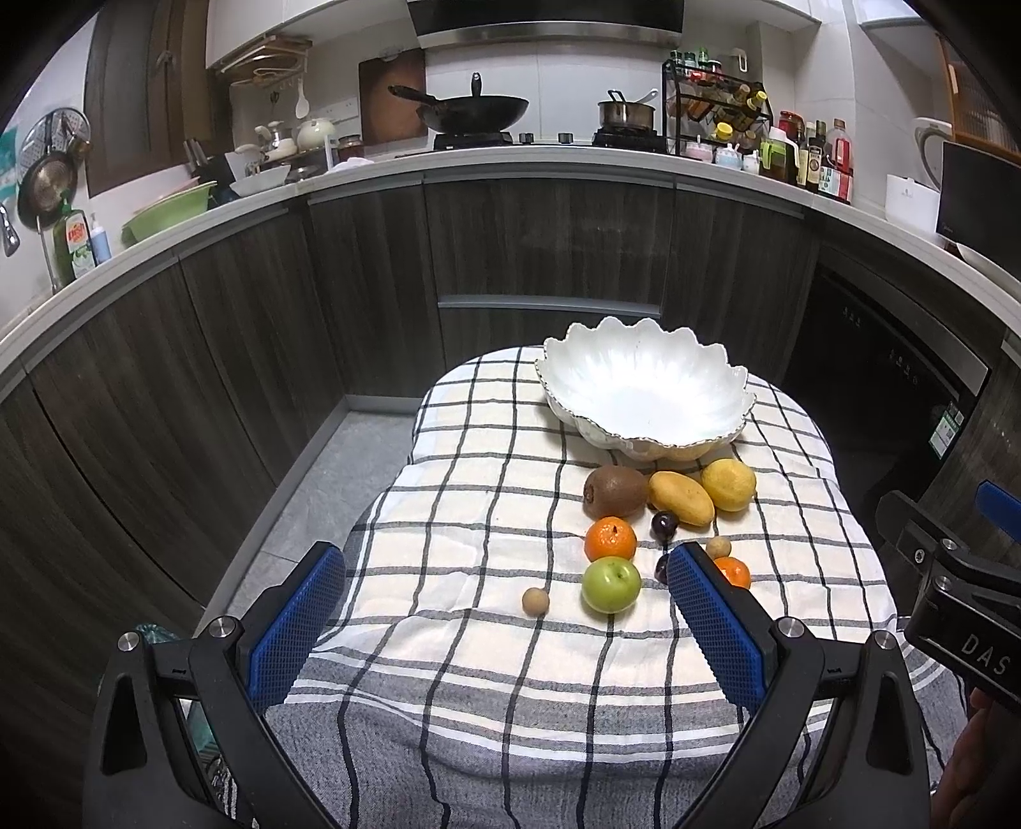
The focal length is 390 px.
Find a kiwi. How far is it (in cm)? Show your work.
Position in the image: (614, 491)
Edge pixels: (582, 492), (648, 492)
Apparent size = 648 - 582 = 66 px
True size ~ 6.4 cm
Distance from the camera = focal length * true size / apparent size = 390 * 6.4 / 66 = 37.8 cm
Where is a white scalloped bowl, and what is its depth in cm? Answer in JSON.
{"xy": [645, 389], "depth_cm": 54.2}
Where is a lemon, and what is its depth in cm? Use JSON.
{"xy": [729, 485], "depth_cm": 35.0}
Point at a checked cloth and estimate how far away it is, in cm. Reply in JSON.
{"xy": [485, 638], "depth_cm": 28.7}
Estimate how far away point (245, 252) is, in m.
0.710
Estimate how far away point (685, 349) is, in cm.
54.3
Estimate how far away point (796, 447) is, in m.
0.438
